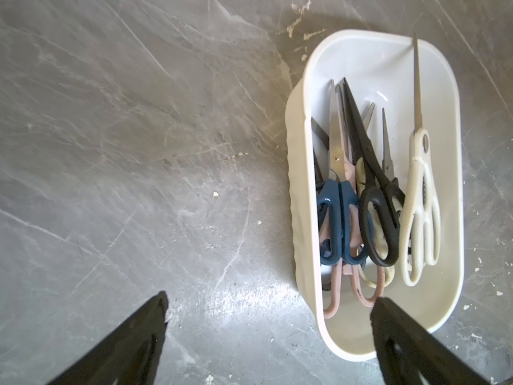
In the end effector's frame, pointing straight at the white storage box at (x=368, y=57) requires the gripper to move up.
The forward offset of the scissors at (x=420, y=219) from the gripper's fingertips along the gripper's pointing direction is 9.5cm.
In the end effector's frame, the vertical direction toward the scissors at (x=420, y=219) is down.
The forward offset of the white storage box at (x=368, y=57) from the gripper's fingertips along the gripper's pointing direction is 15.3cm.
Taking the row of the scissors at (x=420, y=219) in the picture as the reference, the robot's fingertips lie below it.
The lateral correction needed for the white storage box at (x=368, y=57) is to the right.
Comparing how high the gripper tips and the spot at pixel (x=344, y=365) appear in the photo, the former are higher.
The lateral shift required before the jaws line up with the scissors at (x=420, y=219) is 13.6cm right.
